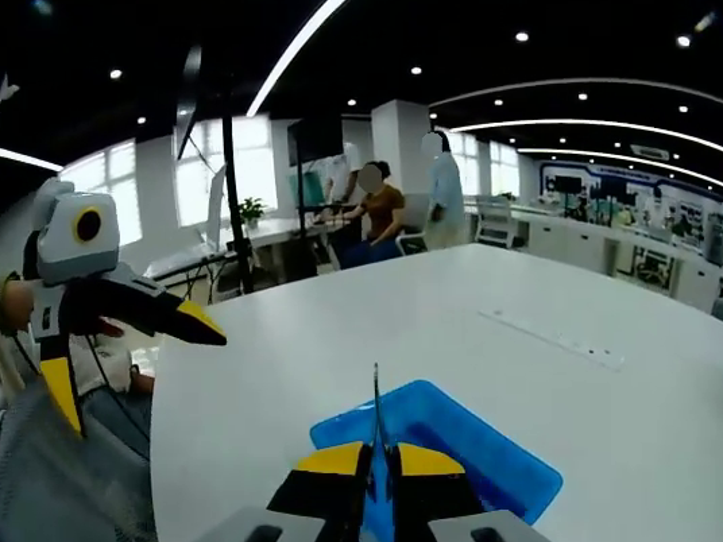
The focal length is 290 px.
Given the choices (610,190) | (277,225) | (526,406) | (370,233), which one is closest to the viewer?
(526,406)

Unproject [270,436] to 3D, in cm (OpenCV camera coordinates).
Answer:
(-9.9, 17.0, 25.2)

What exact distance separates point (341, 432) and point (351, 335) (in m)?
0.25

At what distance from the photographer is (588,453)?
168mm

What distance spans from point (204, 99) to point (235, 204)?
1.281 feet

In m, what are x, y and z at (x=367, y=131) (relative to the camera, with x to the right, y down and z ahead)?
(0.078, -2.518, 4.693)

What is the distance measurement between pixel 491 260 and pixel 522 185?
6076 mm

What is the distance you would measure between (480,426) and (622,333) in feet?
1.42

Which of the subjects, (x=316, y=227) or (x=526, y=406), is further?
(x=316, y=227)

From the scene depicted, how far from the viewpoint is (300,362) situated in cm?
39.2

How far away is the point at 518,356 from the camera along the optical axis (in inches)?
13.88

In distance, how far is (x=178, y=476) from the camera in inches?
7.26

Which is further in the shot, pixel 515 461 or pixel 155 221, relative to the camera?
pixel 155 221

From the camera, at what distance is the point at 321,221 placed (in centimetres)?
231.1

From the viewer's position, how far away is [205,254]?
72.1 centimetres

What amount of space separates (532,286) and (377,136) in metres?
4.20

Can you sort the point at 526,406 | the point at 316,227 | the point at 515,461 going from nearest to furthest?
the point at 515,461
the point at 526,406
the point at 316,227

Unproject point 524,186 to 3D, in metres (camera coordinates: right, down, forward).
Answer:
(3.675, -2.051, 5.614)

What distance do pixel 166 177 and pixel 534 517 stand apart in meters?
4.73

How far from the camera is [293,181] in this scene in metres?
2.01

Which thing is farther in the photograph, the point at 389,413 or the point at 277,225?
the point at 277,225

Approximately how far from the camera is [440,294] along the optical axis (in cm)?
60.7

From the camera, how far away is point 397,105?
3.69m
